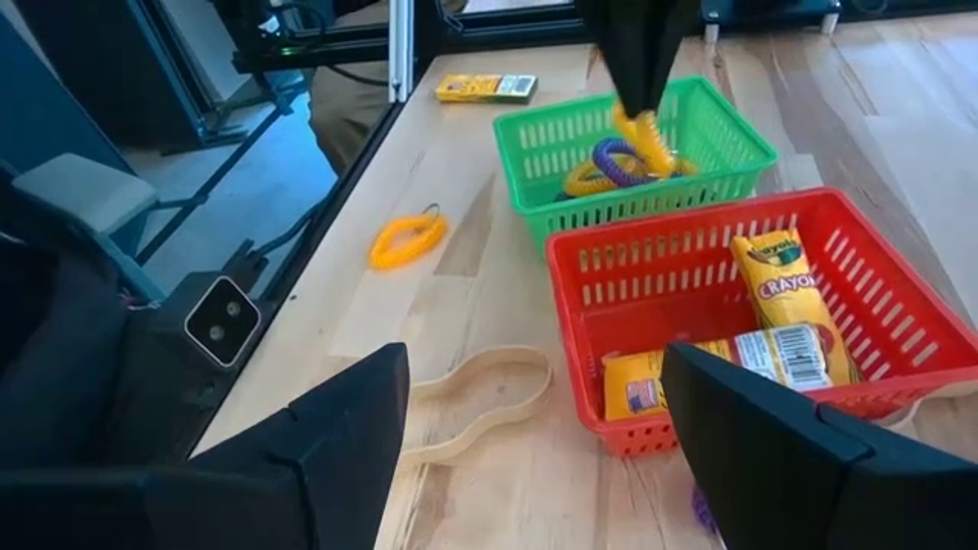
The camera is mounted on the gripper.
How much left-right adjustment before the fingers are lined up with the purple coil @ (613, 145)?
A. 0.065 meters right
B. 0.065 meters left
A. 0.065 meters right
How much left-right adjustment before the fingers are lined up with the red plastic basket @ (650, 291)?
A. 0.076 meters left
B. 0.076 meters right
B. 0.076 meters right
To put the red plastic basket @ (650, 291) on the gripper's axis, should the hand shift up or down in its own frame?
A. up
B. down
B. down
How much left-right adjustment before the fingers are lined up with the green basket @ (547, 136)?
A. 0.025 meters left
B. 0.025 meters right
B. 0.025 meters right
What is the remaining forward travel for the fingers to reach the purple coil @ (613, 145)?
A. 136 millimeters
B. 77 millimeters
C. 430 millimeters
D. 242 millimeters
D. 242 millimeters
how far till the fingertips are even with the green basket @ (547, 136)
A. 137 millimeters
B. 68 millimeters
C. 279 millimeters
C. 279 millimeters
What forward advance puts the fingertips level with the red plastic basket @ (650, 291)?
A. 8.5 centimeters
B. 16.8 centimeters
B. 16.8 centimeters
